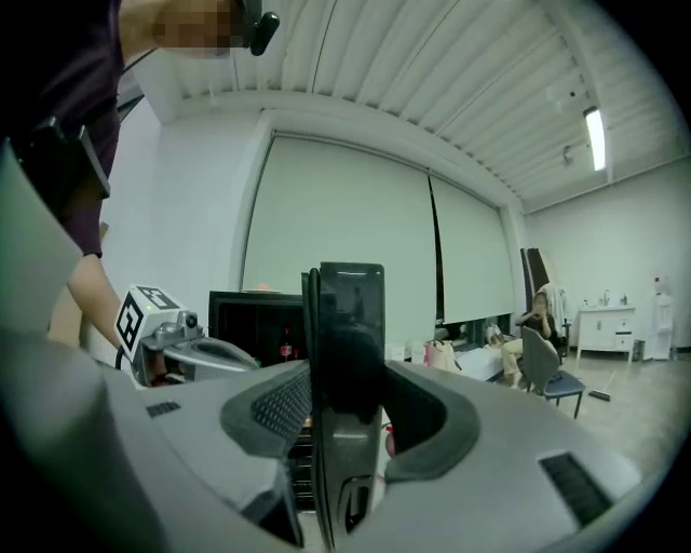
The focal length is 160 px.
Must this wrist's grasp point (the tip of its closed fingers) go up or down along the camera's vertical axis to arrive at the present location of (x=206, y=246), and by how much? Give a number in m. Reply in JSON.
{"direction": "up", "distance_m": 0.253}

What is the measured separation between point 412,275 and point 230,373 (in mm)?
1542

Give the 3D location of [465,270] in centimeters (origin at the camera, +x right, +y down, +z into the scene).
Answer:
(140.9, -9.7, 173.4)

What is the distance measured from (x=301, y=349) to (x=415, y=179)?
6.655 ft

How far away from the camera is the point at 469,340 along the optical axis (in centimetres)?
193.2

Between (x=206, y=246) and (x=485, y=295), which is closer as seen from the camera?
(x=206, y=246)

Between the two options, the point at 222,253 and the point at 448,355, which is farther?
the point at 448,355

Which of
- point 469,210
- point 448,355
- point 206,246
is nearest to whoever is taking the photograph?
point 206,246

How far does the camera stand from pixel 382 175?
4.993 ft

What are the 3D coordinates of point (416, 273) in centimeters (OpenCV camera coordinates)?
(64.0, -4.6, 150.3)

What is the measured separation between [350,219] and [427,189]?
1.135 meters

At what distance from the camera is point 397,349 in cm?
127.4

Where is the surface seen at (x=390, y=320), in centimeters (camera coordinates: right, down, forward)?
(35.1, 36.0, 136.0)

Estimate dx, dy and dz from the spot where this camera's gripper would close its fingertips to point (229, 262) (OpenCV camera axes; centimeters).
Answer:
(-71.6, -14.7, 74.3)

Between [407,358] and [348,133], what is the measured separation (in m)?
2.225

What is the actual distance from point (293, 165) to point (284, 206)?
1.441 ft

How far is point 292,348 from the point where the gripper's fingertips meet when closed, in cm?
70.9

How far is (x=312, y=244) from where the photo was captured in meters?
1.220

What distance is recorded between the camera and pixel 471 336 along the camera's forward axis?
6.335 ft

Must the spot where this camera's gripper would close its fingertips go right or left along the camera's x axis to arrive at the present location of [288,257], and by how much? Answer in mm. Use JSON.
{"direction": "left", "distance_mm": 440}

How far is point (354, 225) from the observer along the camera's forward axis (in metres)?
1.353

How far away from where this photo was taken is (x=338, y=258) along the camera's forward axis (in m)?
1.272

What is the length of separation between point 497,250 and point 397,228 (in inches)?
77.58

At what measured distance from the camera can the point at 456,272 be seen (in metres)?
1.676

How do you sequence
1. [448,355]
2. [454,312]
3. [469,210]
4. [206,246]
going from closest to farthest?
[206,246] → [448,355] → [454,312] → [469,210]

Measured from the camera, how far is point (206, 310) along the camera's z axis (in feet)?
2.548

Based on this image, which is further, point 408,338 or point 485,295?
point 485,295
